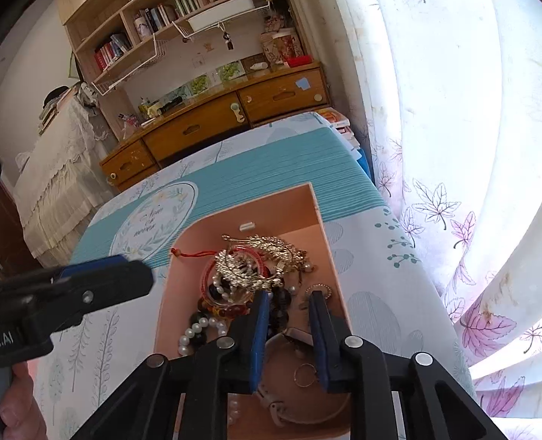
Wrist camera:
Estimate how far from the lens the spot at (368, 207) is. About 215 mm
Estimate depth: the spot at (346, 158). About 290 mm
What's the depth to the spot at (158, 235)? About 316 mm
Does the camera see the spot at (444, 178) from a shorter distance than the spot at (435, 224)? Yep
